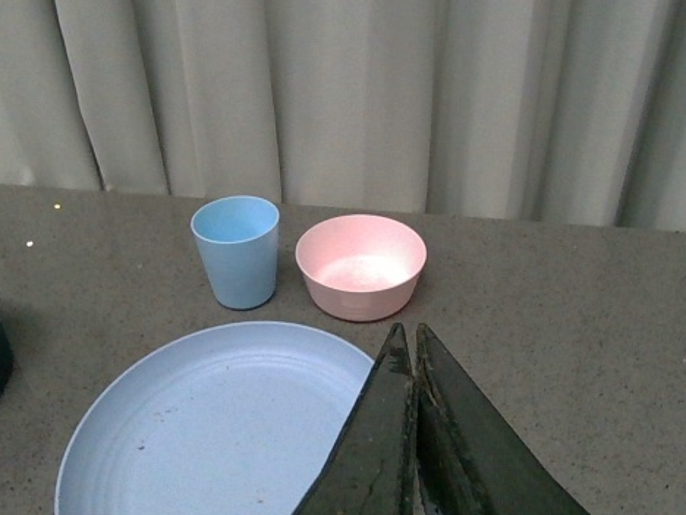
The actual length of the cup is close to 0.104 metres.
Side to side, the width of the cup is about 0.068 metres.
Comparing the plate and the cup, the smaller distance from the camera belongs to the plate.
